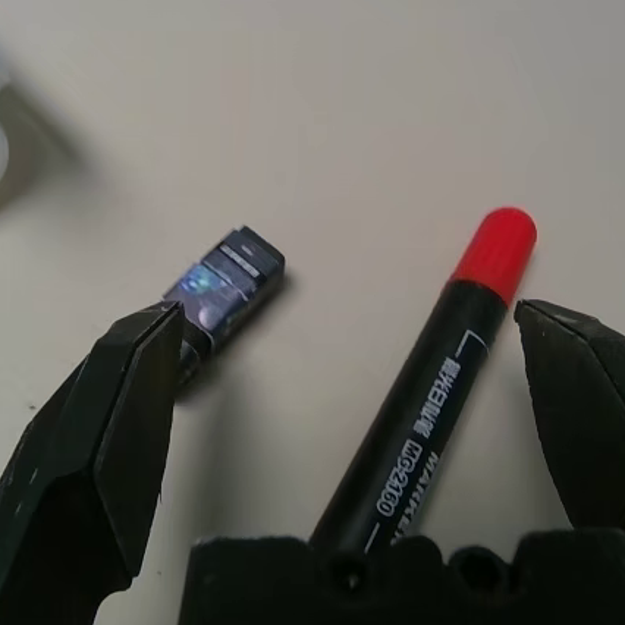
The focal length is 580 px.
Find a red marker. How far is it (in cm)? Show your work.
Location: (440, 386)
Edge pixels: (400, 370), (464, 404)
Span in the image = sqrt((464 - 400)^2 + (404 - 370)^2) = 72 px
Actual span: about 1.7 cm
Depth = focal length * actual span / span in the image = 580 * 1.7 / 72 = 13.7 cm
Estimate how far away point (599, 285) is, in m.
0.166
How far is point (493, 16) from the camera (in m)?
0.202
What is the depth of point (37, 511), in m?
0.069
